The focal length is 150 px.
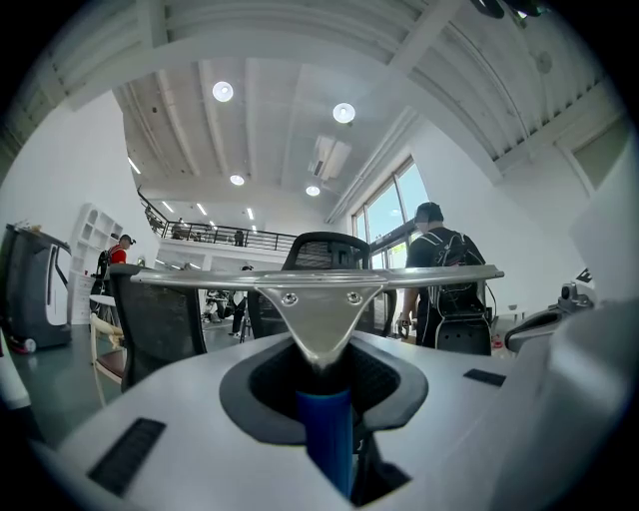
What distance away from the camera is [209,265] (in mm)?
4679

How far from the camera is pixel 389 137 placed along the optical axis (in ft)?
10.00

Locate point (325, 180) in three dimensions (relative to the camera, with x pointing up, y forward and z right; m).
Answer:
(2.805, 5.111, 0.263)

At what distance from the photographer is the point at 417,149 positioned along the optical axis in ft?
8.44

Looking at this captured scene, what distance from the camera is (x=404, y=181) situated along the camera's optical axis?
344.1cm

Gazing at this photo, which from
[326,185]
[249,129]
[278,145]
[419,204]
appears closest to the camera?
[419,204]

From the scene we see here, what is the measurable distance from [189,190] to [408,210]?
305.07 inches

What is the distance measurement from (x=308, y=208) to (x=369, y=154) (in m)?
3.31

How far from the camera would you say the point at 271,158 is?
4.88m

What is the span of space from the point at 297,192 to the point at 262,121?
3.09m

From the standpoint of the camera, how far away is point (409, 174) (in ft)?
10.74

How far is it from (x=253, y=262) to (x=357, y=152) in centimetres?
513.3

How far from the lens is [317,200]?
641.9 centimetres

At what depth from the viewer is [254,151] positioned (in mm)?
4524

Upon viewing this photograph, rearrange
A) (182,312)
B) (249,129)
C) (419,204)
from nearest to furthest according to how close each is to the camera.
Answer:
(182,312)
(419,204)
(249,129)

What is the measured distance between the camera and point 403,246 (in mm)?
3422

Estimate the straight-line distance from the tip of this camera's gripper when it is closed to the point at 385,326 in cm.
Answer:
50.9

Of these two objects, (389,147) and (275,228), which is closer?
(389,147)

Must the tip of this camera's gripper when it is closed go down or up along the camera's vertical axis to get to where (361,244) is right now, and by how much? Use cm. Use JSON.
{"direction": "up", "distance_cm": 10.1}

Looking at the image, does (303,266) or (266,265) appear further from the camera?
(266,265)

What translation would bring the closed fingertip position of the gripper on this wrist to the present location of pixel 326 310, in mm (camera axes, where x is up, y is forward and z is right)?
(19, -16, -3)

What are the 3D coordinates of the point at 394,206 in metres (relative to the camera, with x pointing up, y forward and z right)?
(1.409, 3.768, 2.090)

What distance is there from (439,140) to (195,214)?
26.464 feet

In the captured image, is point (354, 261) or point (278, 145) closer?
point (354, 261)

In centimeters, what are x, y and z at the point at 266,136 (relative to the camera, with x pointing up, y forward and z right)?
(403.1, 406.5, -174.7)

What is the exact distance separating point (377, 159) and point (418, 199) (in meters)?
1.72

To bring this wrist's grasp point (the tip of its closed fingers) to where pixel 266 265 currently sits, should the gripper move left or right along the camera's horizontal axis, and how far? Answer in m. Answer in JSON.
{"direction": "left", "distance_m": 1.895}
